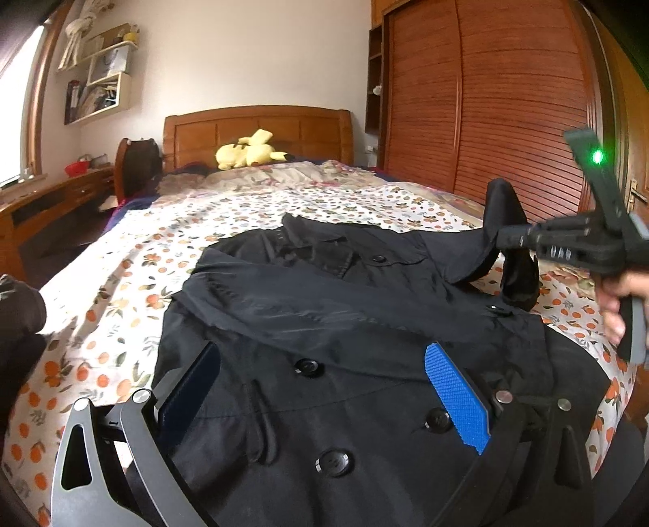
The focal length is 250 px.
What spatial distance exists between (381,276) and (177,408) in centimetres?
37.4

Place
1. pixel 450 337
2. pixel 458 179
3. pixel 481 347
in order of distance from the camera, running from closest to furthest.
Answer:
pixel 481 347 < pixel 450 337 < pixel 458 179

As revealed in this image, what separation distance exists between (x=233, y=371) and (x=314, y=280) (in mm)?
191

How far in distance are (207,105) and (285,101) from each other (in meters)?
0.614

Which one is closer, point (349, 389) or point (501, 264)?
point (349, 389)

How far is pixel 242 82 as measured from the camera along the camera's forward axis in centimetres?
142.7

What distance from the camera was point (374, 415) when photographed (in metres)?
0.180

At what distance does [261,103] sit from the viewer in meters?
1.562

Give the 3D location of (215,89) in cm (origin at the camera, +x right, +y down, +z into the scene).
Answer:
(-81.7, -140.2, 138.8)

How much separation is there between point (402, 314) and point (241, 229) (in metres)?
0.468

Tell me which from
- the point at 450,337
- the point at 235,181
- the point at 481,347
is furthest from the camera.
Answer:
the point at 235,181

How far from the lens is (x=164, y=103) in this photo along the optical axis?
1284 mm

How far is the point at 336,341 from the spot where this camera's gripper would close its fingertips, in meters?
0.130

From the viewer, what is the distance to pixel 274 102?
1589mm

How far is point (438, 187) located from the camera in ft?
3.856

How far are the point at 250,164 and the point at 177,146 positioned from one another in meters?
0.630

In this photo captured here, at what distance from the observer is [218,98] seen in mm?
1435

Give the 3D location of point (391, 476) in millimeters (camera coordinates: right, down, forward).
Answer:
(48, 144, 128)

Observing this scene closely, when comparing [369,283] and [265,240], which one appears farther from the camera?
[265,240]

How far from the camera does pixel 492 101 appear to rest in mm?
688

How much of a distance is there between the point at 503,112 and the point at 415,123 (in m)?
0.644

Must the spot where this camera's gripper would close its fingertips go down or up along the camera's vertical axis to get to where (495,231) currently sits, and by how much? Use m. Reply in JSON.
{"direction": "up", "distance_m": 0.080}

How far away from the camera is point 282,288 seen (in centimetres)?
35.1

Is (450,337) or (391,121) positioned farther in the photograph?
(391,121)

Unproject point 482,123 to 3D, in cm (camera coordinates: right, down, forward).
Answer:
(70.9, -66.3, 78.9)

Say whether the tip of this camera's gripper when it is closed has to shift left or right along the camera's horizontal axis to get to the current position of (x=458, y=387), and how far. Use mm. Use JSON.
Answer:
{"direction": "right", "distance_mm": 51}

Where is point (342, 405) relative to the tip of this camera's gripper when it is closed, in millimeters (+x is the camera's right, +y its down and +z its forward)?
(16, 78, 61)
